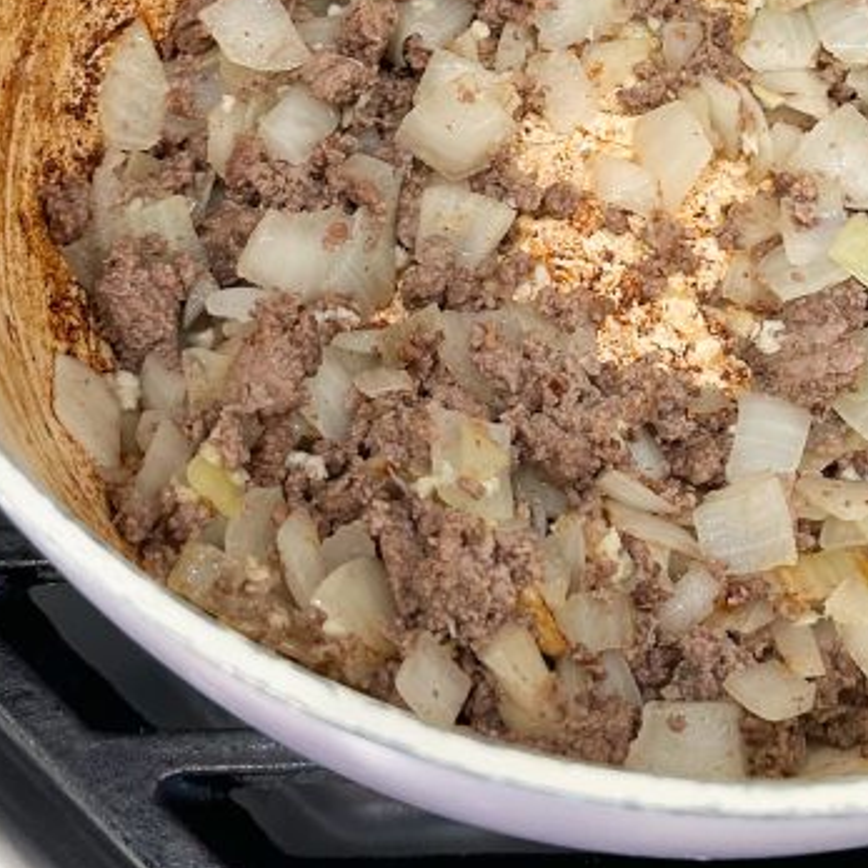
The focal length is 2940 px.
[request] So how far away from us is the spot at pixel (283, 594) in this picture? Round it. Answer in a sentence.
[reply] The distance from the camera to the spot at pixel (283, 594) is 40 centimetres.
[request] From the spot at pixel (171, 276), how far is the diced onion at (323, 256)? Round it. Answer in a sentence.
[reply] The distance of the spot at pixel (171, 276) from the diced onion at (323, 256) is about 2 centimetres.
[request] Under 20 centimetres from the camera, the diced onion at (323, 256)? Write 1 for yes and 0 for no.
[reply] 0
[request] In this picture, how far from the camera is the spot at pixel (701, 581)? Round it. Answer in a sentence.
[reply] From the lens, the spot at pixel (701, 581) is about 41 centimetres away.
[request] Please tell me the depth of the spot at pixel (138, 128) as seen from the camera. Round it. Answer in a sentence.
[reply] The camera is separated from the spot at pixel (138, 128) by 44 centimetres.
